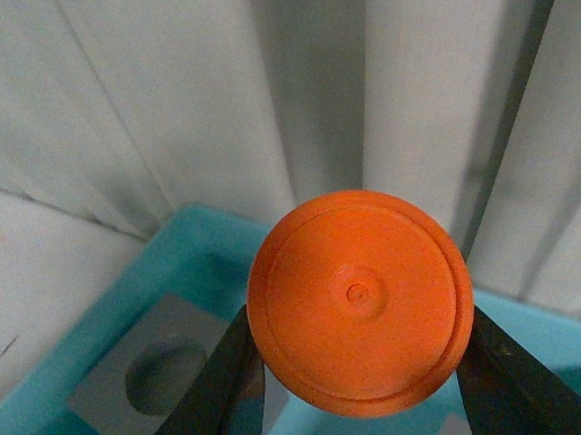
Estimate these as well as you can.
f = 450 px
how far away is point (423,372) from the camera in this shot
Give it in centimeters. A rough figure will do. approximately 8 centimeters
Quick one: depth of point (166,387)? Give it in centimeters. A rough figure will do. approximately 27 centimeters
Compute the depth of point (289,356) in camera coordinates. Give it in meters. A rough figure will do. approximately 0.08 meters
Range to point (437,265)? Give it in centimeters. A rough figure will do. approximately 8 centimeters
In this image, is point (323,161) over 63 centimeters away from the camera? no
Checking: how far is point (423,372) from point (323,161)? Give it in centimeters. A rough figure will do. approximately 21 centimeters
